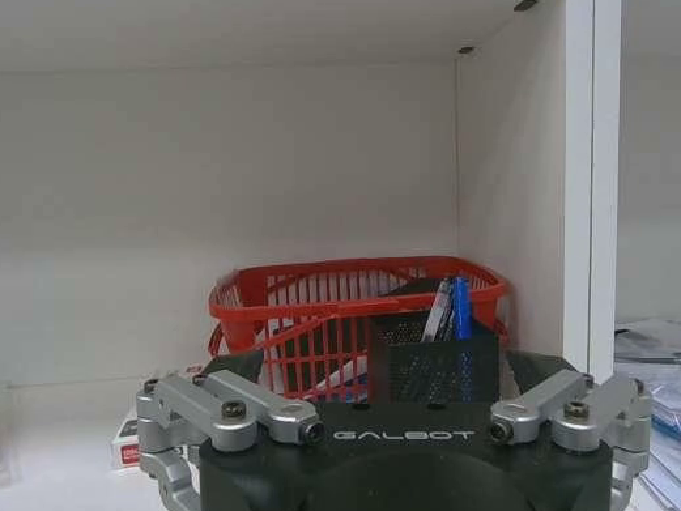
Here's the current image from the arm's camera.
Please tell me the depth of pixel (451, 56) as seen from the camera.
52.1 centimeters.
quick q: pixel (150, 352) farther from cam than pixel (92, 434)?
Yes.
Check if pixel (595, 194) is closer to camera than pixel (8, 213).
Yes.
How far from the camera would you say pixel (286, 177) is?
54.8 centimeters.
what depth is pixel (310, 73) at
53.3 centimeters.
